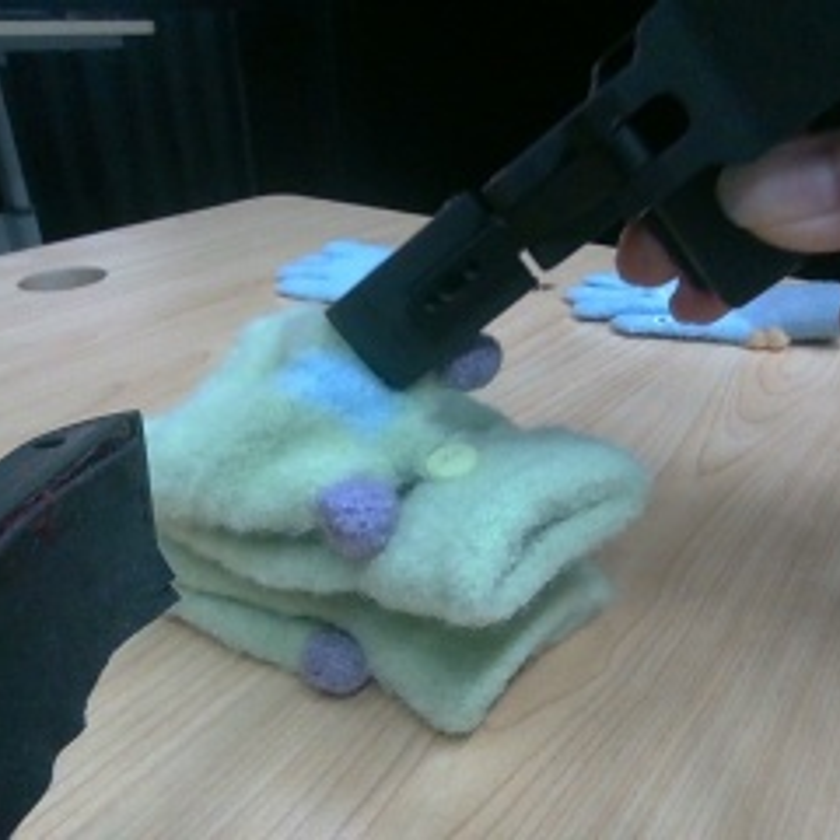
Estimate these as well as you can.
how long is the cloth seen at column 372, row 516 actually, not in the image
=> Around 0.110 m, longest side.
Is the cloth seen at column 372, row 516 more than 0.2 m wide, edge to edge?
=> No.
